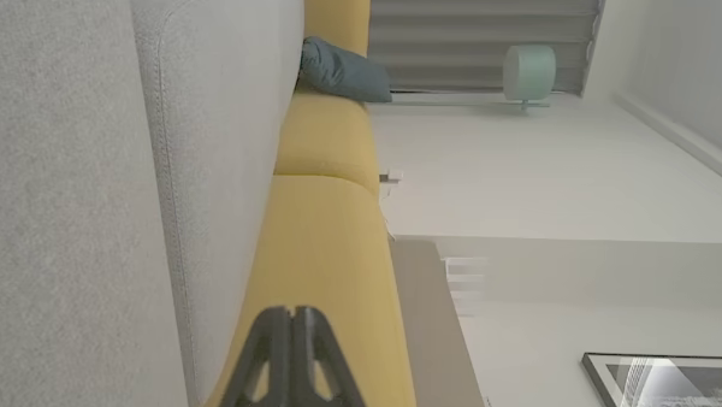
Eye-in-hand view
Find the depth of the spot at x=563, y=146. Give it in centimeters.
310.0cm
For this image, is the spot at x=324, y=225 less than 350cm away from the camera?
yes
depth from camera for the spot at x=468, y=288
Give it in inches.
87.4in
